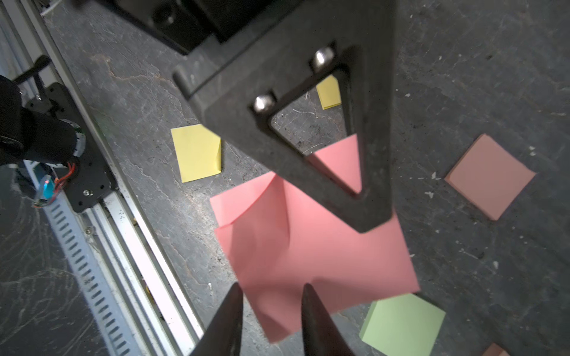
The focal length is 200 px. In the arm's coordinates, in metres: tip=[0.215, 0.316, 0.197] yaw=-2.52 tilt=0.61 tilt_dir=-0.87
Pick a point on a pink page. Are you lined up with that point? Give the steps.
Pink page: pixel (288, 245)
Where the gripper would land if lowered straight down: (275, 292)
Gap right in the image ≈ 0.007 m
Gap up in the image ≈ 0.021 m
Image right, in the arm's axes = (cos(yaw), sin(yaw)) = (cos(-2.52), sin(-2.52)) = (-0.813, -0.582)
Image up, in the arm's axes = (-sin(yaw), cos(yaw)) = (0.582, -0.813)
Move = gap right * image right + gap up * image up = 0.007 * (-0.813, -0.582) + 0.021 * (0.582, -0.813) = (0.007, -0.021) m
Target = tip + move = (0.215, 0.316) + (0.007, -0.021) = (0.222, 0.295) m
Distance to move = sqrt(0.007^2 + (-0.021)^2) = 0.022 m
Lined up (within 0.02 m)? 0.022 >= 0.02, so no
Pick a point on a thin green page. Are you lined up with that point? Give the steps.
Thin green page: pixel (402, 323)
Where the gripper would land if lowered straight down: (275, 292)
Gap right in the image ≈ 0.152 m
Gap up in the image ≈ -0.094 m
Image right, in the arm's axes = (cos(yaw), sin(yaw)) = (cos(-2.52), sin(-2.52)) = (-0.813, -0.582)
Image up, in the arm's axes = (-sin(yaw), cos(yaw)) = (0.582, -0.813)
Move = gap right * image right + gap up * image up = 0.152 * (-0.813, -0.582) + (-0.094) * (0.582, -0.813) = (-0.178, -0.012) m
Target = tip + move = (0.215, 0.316) + (-0.178, -0.012) = (0.037, 0.304) m
Distance to move = sqrt((-0.178)^2 + (-0.012)^2) = 0.178 m
Lined up (within 0.02 m)? 0.178 >= 0.02, so no
